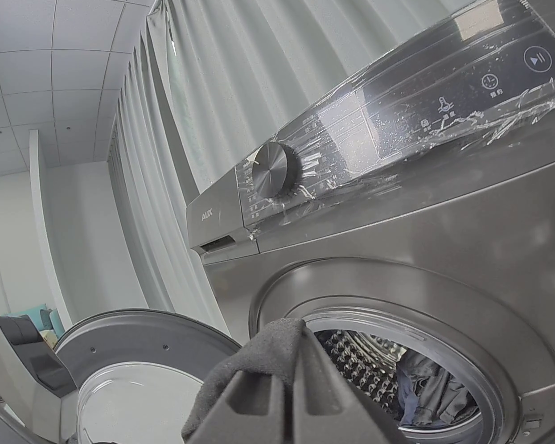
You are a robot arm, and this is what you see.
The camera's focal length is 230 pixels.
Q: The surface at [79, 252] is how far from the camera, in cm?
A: Approx. 300 cm.
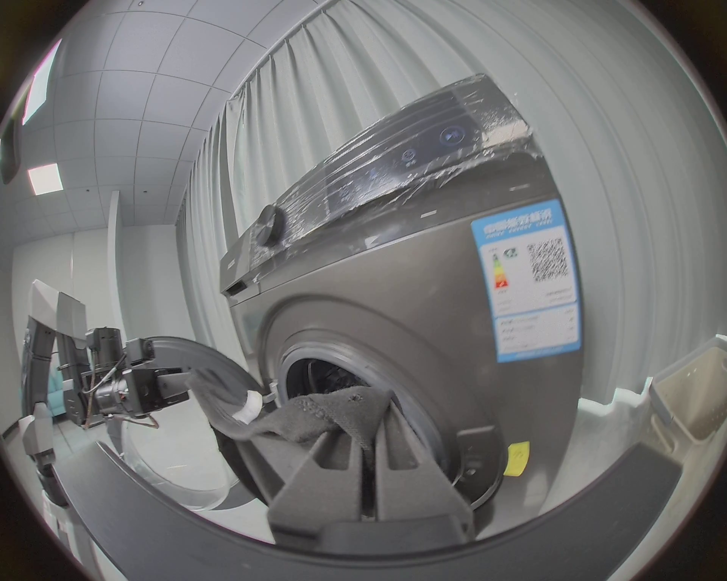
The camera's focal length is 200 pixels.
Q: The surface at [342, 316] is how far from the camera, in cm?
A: Approx. 22 cm.
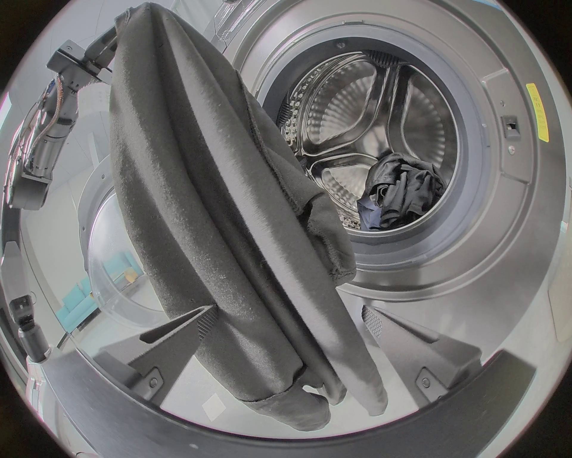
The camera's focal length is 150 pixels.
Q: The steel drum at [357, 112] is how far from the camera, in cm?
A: Approx. 33 cm.
